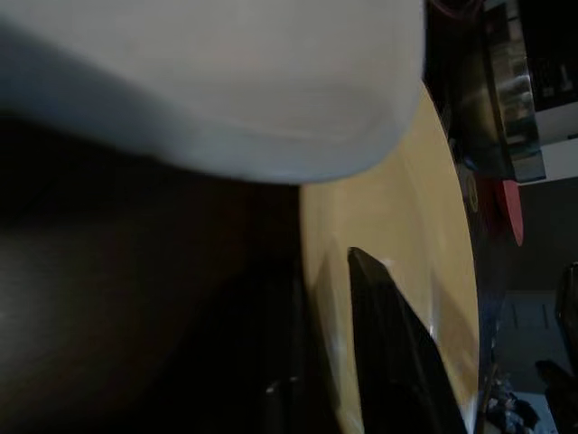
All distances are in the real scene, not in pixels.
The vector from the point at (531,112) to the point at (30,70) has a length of 30.4 centimetres.
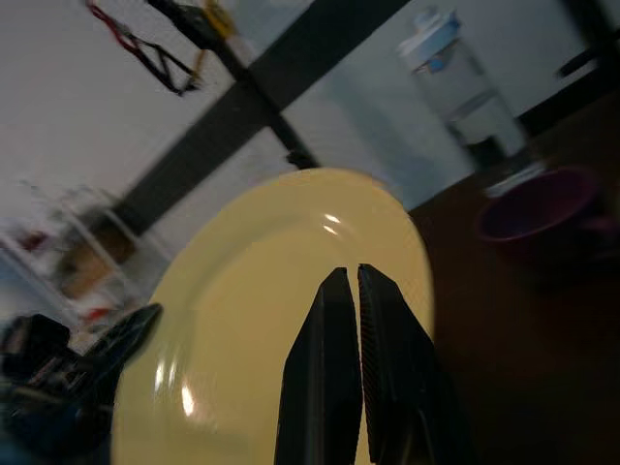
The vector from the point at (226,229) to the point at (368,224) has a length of 10.6 centimetres.
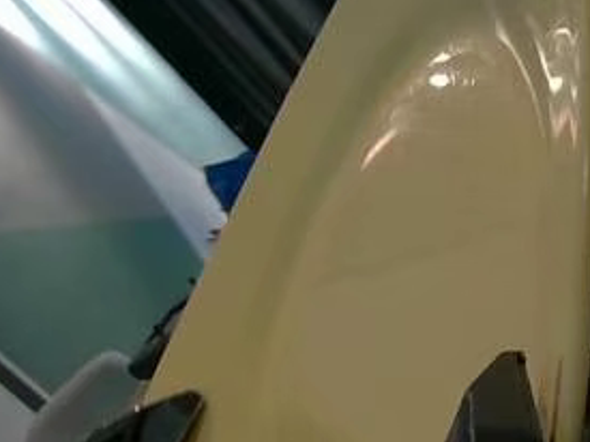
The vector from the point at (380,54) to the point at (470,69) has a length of 4.0 centimetres.
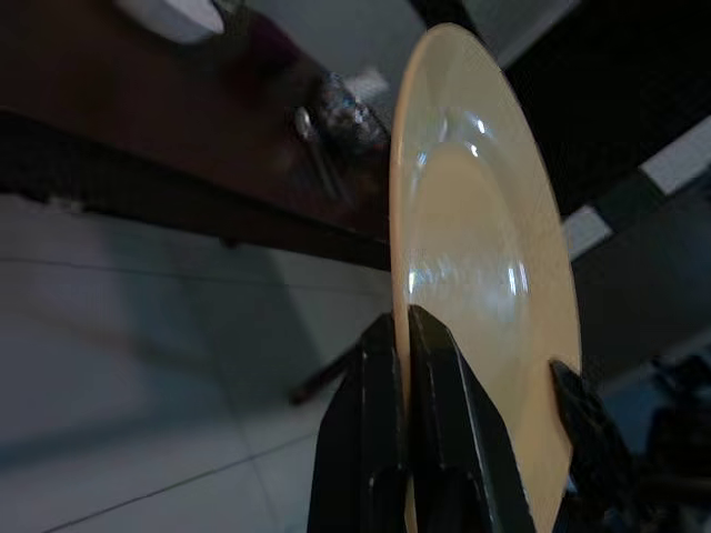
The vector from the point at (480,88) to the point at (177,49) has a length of 41.8 centimetres.
